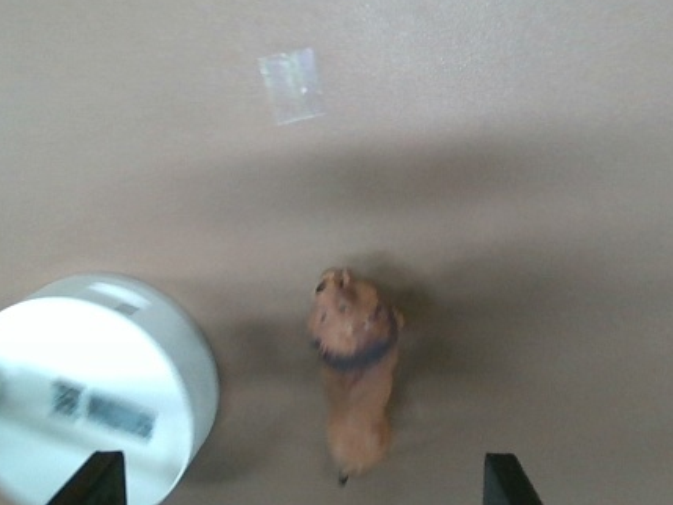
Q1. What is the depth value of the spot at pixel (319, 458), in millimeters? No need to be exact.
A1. about 313 millimetres

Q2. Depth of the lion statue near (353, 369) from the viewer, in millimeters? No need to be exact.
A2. about 221 millimetres

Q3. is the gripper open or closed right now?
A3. it's open, with its two fingers spread well apart.

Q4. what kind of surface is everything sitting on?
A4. a plain brownish-beige surface

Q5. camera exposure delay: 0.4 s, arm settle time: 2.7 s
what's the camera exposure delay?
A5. the camera exposure delay is 0.4 s.

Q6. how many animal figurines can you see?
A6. there's one animal figurine.

